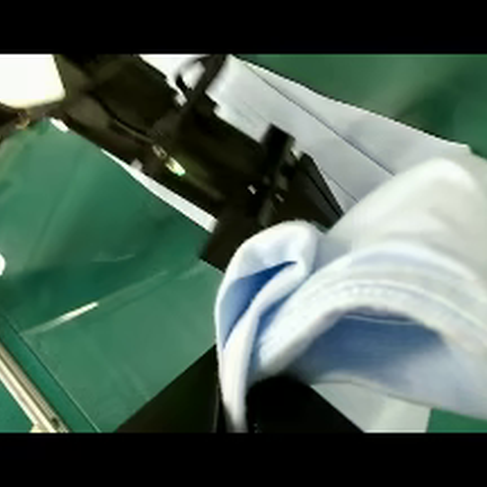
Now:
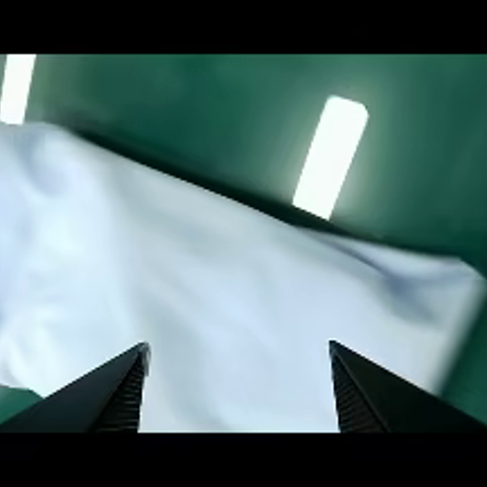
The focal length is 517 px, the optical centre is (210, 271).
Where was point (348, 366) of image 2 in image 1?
on the gripper
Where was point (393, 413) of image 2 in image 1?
on the gripper
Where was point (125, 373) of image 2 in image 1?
on the gripper
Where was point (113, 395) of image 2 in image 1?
on the gripper
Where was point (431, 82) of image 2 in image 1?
out of view
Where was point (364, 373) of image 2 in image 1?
on the gripper
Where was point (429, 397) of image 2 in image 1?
on the gripper
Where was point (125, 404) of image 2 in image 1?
on the gripper
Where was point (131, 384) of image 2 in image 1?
on the gripper
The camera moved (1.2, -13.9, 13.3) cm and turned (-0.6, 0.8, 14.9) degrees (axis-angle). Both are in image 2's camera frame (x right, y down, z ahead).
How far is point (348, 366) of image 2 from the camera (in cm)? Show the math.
In image 1: it moves with the camera, so can't triangulate
Depth by eye: about 14.3 cm
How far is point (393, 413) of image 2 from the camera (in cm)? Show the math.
In image 1: it moves with the camera, so can't triangulate
Depth by eye: about 11.4 cm
